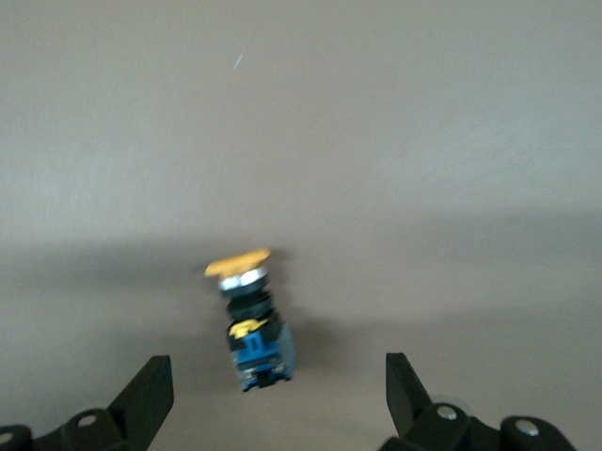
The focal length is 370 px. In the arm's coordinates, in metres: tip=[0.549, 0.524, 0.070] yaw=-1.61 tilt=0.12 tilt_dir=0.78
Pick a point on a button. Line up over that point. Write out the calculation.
Button: pixel (250, 321)
Spot straight below the gripper: (295, 314)
Offset right in the picture ≈ -0.023 m
Offset up in the picture ≈ 0.002 m
Picture right, in the arm's axes = (cos(yaw), sin(yaw)) = (cos(-1.61), sin(-1.61)) = (-0.039, -0.999)
Picture up, in the arm's axes = (-sin(yaw), cos(yaw)) = (0.999, -0.039)
Move = offset right × picture right + offset up × picture up = -0.023 × (-0.039, -0.999) + 0.002 × (0.999, -0.039) = (0.003, 0.023) m
New position = tip + move = (0.549, 0.524) + (0.003, 0.023) = (0.552, 0.547) m
Distance to move = √(0.003² + 0.023²) = 0.023 m
Lined up already (within 0.02 m)? 0.023 ≥ 0.02, so no
